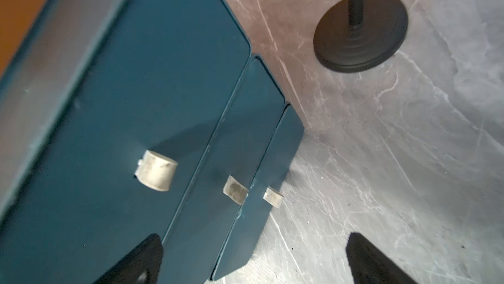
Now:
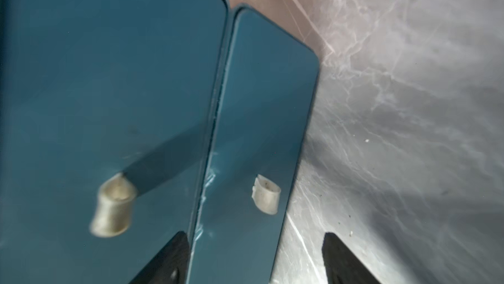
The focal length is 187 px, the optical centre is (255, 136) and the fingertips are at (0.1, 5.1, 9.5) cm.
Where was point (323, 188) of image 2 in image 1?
[295, 198]
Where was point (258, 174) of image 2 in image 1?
[267, 185]
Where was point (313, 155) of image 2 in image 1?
[292, 179]
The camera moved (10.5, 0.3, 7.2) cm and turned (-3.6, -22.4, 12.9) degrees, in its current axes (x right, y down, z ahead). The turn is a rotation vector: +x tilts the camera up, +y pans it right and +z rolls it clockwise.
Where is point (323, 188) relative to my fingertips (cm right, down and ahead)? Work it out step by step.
Match in image 1: (295, 198)
Lens distortion: small
Corrected for the turn = (295, 198) rotated by (3.6, 22.4, -12.9) degrees = (396, 175)
Shift in x = 396 - 323 = 73 px
Pixels from centre = 396 - 255 = 141 px
Depth = (focal length * move right - pixels from centre * move ahead) / shift = (187 * 10.5 - 141 * 7.2) / 73 = (1963.5 - 1015.2) / 73 = 948.3 / 73 = 13.0 cm
Right of the camera ≈ 4.7 cm
Down from the camera ≈ 3.3 cm
From the fingertips = (right, down, depth) - fingertips = (4.7, 3.3, 13.0) - (0.1, 5.1, 9.5) = (4.6, -1.8, 3.5) cm
If I closed now, would that point be between the fingertips? no
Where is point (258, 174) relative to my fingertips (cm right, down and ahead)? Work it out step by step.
Match in image 1: (267, 185)
Lens distortion: small
Corrected for the turn = (267, 185) rotated by (3.6, 22.4, -12.9) degrees = (356, 165)
Shift in x = 356 - 258 = 98 px
Pixels from centre = 356 - 255 = 101 px
Depth = (focal length * move right - pixels from centre * move ahead) / shift = (187 * 10.5 - 101 * 7.2) / 98 = (1963.5 - 727.2) / 98 = 1236.3 / 98 = 12.6 cm
Right of the camera ≈ 0.2 cm
Down from the camera ≈ 2.3 cm
From the fingertips = (right, down, depth) - fingertips = (0.2, 2.3, 12.6) - (0.1, 5.1, 9.5) = (0.1, -2.8, 3.1) cm
If I closed now, would that point be between the fingertips? no
